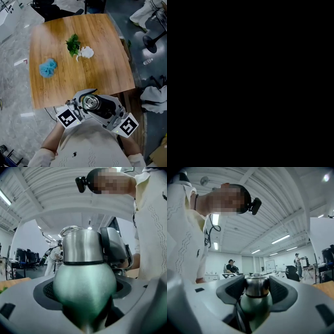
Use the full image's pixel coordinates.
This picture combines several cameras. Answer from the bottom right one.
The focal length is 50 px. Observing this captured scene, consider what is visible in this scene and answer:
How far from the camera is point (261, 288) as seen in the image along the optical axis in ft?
0.229

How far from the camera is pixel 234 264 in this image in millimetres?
4191

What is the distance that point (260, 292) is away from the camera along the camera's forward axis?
68 millimetres

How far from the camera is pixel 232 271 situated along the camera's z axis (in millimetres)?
2070

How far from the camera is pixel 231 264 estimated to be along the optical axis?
2.198 metres

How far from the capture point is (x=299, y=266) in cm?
203.4

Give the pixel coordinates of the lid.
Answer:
(256, 285)
